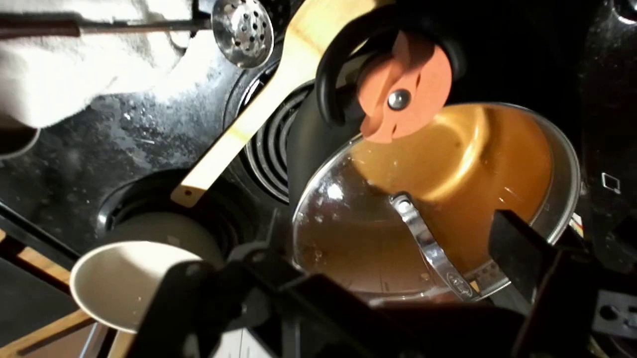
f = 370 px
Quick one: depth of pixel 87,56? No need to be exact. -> ~0.28 m.
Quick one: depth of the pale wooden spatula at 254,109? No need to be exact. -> ~0.35 m.
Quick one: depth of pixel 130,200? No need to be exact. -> ~0.41 m.
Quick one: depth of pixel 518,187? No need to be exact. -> ~0.33 m.
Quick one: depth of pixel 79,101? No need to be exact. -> ~0.30 m.
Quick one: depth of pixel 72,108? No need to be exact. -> ~0.31 m.
